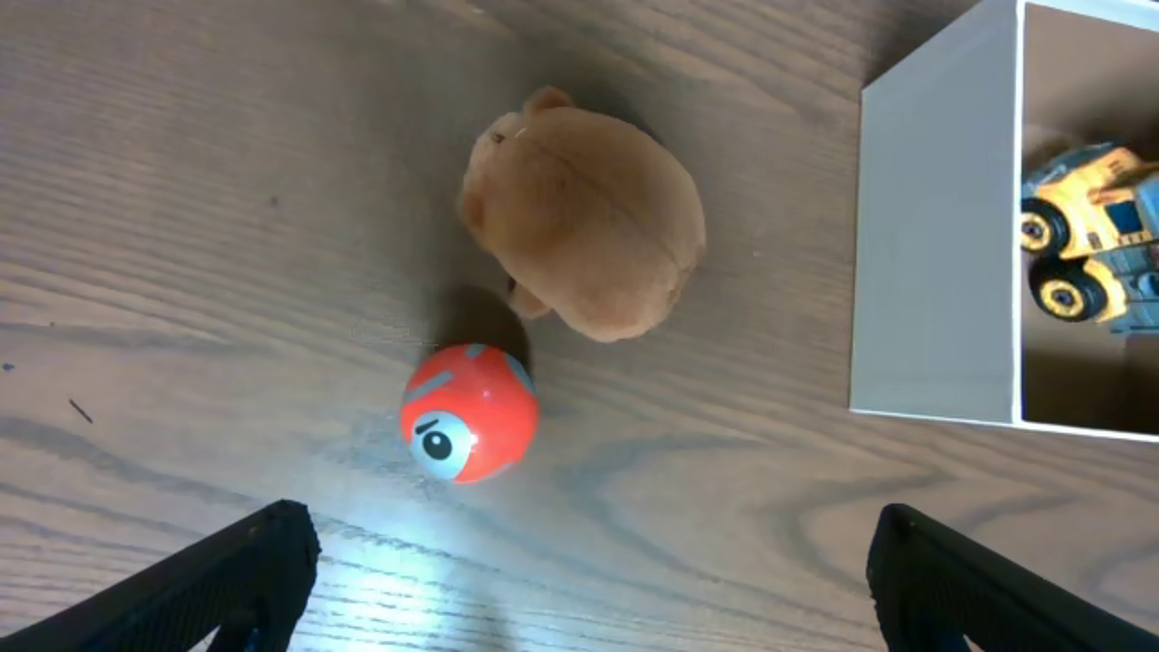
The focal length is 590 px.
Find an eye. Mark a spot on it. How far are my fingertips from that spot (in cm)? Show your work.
Where the fingertips would meet: at (577, 535), depth ≈ 9.5 cm
Eye: at (439, 444), depth ≈ 23.0 cm
Ahead = object depth − fingertip depth = 23.0 − 9.5 = 13.5 cm
Right of the fingertips ≈ -5.5 cm
Down from the fingertips ≈ 1.2 cm
Total distance = √(ahead² + right² + down²) = √(13.5² + (-5.5)² + 1.2²) = 14.6 cm
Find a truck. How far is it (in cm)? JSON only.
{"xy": [1089, 236], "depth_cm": 30.2}
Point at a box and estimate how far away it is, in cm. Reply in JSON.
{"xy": [933, 236], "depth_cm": 27.1}
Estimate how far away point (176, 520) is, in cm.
25.9
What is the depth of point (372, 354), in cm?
28.0
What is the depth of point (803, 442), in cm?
31.5
